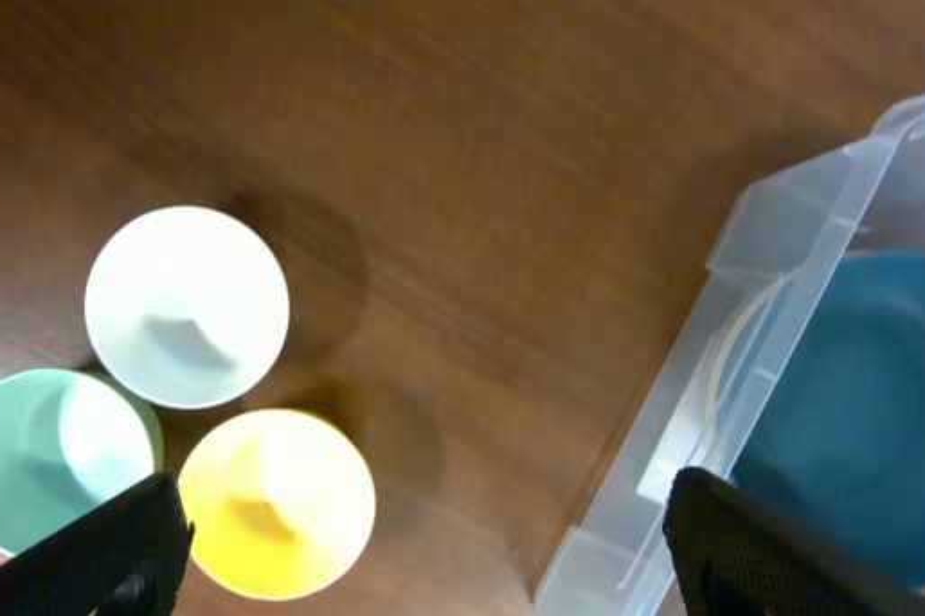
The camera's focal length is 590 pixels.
Q1. From the blue bowl @ (873, 458), is the gripper toward the right or left edge of the image?
A1. Left.

Q2. To reach the white bowl @ (186, 296), which way would the container @ (906, 191) need to slide across the image, right or left?
A2. Left.

Q3. To get the blue bowl @ (873, 458) to the container @ (906, 191), which way does it have to go in the frame: down or up?
A3. Up.

Q4. Direction in the image for moving the blue bowl @ (873, 458) to the white bowl @ (186, 296)? Answer up or down.
A4. Up.

Q5. Moving 50 centimeters along the pointing direction, do the gripper's fingertips overshoot the blue bowl @ (873, 458)?
A5. Yes.

